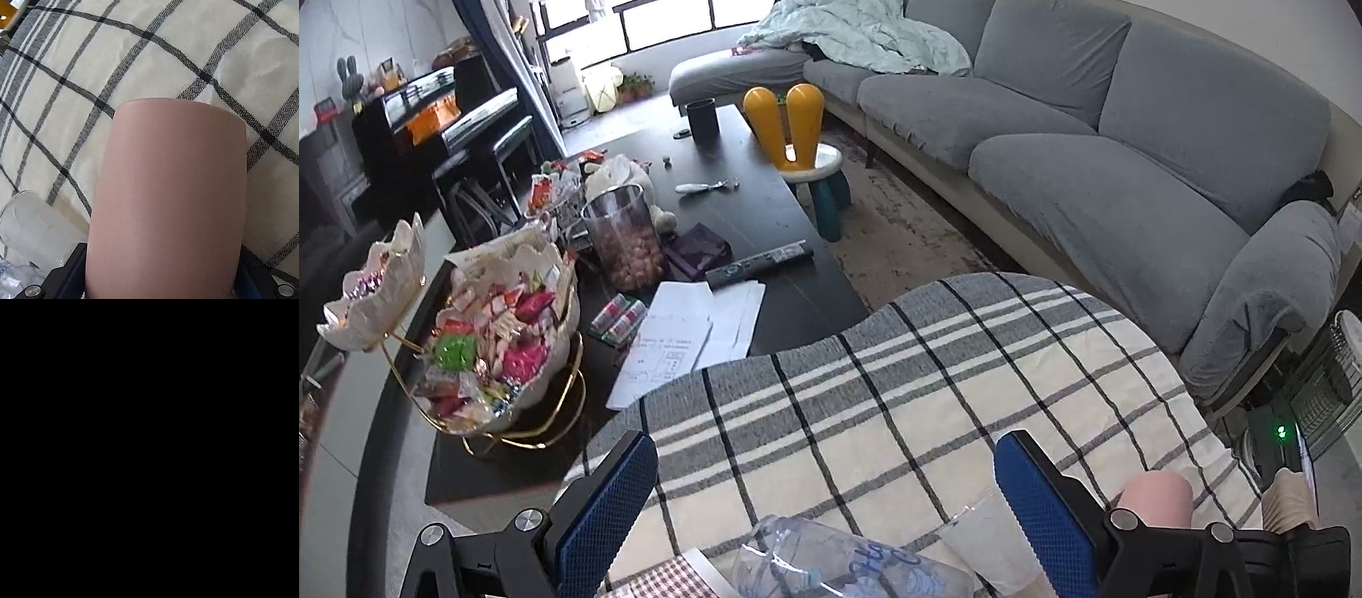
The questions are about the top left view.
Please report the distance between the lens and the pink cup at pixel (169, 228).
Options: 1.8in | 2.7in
2.7in
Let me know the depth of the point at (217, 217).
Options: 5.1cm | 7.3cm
7.3cm
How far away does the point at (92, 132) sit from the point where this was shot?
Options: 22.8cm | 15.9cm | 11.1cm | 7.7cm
15.9cm
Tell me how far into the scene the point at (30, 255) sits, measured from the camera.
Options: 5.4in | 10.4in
5.4in
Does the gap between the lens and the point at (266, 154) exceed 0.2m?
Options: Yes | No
No
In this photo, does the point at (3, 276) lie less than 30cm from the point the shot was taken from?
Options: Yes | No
Yes
